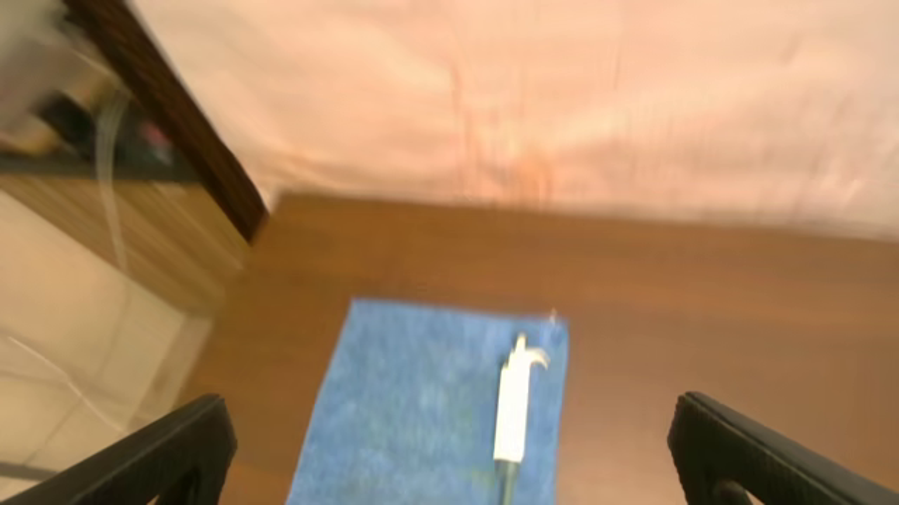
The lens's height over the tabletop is 54.8 cm.
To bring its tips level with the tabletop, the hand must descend 44.8 cm.
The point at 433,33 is 26.5 cm above the tabletop.
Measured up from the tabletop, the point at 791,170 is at 9.8 cm.
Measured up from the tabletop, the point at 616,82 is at 20.8 cm.
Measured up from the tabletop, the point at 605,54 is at 24.1 cm.
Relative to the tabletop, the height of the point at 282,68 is 22.3 cm.
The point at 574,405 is 0.0 cm above the tabletop.
